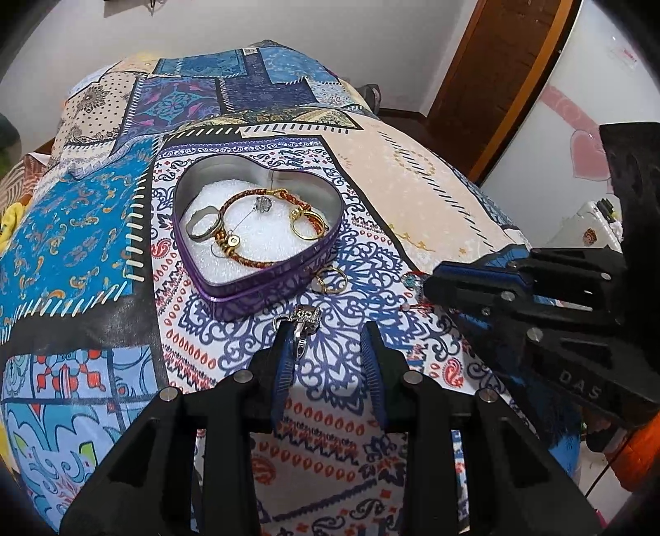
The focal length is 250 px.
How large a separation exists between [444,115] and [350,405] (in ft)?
7.026

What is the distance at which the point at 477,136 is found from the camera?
1361mm

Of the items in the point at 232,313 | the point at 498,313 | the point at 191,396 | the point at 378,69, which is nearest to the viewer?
the point at 191,396

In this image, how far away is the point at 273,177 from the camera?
15.4 cm

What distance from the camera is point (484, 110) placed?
1250mm

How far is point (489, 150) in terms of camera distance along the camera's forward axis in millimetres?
914

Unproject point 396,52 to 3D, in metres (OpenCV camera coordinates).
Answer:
(0.450, -1.474, 1.245)

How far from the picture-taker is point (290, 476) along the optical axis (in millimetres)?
80

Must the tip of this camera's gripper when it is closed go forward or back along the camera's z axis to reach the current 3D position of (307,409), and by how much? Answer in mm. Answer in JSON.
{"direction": "back", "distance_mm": 30}

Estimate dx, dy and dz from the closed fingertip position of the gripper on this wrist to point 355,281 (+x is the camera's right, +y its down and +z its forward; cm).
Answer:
(1.5, -2.5, 1.9)

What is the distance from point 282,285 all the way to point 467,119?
1.946 m

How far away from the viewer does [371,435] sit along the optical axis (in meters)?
0.097

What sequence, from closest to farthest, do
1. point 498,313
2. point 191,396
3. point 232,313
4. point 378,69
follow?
1. point 191,396
2. point 498,313
3. point 232,313
4. point 378,69

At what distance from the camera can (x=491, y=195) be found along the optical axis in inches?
39.85

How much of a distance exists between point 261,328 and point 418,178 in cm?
22.5

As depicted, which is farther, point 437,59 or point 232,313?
point 437,59

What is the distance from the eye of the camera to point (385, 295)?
145mm

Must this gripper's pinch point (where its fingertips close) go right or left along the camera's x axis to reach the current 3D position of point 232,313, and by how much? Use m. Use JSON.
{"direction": "left", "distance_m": 0.048}

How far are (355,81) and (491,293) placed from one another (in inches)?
71.92

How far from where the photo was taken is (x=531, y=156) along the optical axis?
739mm

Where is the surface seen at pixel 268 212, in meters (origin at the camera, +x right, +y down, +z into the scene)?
(-0.036, -0.031, 0.143)

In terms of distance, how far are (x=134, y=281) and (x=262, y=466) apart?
123 millimetres

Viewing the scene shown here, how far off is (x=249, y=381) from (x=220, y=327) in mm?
50

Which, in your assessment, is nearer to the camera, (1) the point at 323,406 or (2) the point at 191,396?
(2) the point at 191,396

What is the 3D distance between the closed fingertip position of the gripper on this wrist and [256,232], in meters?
0.066

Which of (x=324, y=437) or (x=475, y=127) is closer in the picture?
(x=324, y=437)

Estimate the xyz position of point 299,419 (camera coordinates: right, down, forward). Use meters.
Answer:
(-0.014, 0.068, 0.097)
